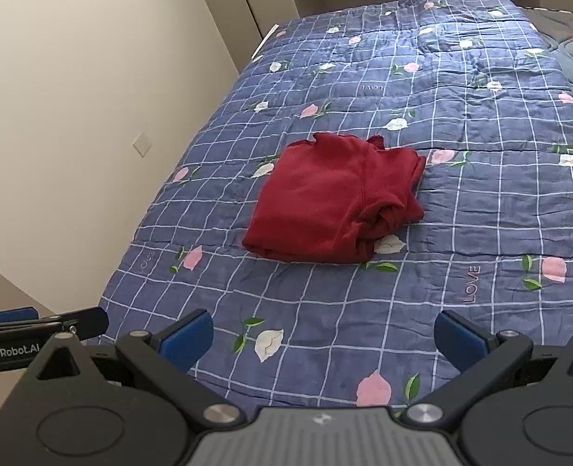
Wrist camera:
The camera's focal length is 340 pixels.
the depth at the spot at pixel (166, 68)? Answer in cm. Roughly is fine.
168 cm
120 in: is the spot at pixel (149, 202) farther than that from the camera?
no
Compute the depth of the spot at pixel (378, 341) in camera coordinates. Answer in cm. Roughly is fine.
42 cm
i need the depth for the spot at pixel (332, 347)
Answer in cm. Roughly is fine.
45 cm
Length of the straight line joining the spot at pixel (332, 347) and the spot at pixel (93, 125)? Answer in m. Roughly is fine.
1.44 m
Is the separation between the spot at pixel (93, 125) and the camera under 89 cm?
no
